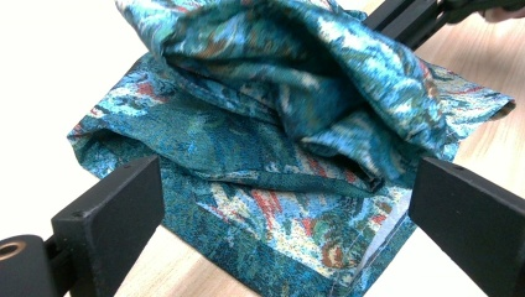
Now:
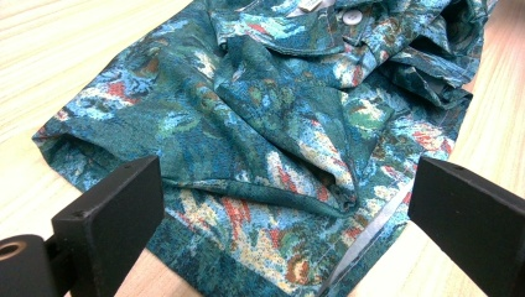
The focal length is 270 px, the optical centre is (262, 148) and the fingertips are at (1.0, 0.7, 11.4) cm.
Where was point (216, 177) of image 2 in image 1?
[247, 168]
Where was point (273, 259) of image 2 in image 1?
[307, 246]
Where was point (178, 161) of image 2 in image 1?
[210, 154]
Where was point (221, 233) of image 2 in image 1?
[255, 224]
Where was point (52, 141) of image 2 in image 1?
[84, 140]
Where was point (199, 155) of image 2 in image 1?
[229, 149]
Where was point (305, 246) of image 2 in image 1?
[336, 234]
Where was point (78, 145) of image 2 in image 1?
[106, 144]
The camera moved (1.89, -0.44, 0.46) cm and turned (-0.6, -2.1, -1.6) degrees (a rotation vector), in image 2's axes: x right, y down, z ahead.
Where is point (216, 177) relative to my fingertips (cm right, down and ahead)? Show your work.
Match in image 1: (247, 168)
Lens distortion: small
With the camera's turn undone = (247, 168) rotated by (0.6, 2.1, 1.6) degrees = (256, 165)
Parallax in x = 256 − 216 = 40 px
Pixels from centre = 256 − 262 = -6 px
Depth = (focal length × move right − pixels from centre × move ahead) / parallax = (270 × 1.89 − (-6) × 0.46) / 40 = (510.3 − (-2.76)) / 40 = 513.06 / 40 = 12.8 cm
Right of the camera = (x − centre x) × depth / focal length = (216 − 262) × 12.8 / 270 = -2.2 cm
Down from the camera = (y − centre y) × depth / focal length = (177 − 148) × 12.8 / 270 = 1.4 cm
Offset = (right, down, depth) − fingertips = (-2.2, 1.4, 12.8) − (1.0, 0.7, 11.4) = (-3.2, 0.7, 1.4) cm
Between the fingers? maybe
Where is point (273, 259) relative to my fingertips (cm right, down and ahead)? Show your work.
Match in image 1: (307, 246)
Lens distortion: small
With the camera's turn undone = (307, 246) rotated by (0.6, 2.1, 1.6) degrees = (314, 245)
Parallax in x = 314 − 273 = 41 px
Pixels from centre = 314 − 262 = 52 px
Depth = (focal length × move right − pixels from centre × move ahead) / parallax = (270 × 1.89 − 52 × 0.46) / 41 = (510.3 − 23.92) / 41 = 486.38 / 41 = 11.9 cm
Right of the camera = (x − centre x) × depth / focal length = (273 − 262) × 11.9 / 270 = 0.5 cm
Down from the camera = (y − centre y) × depth / focal length = (259 − 148) × 11.9 / 270 = 4.9 cm
Offset = (right, down, depth) − fingertips = (0.5, 4.9, 11.9) − (1.0, 0.7, 11.4) = (-0.5, 4.2, 0.5) cm
Between the fingers? no
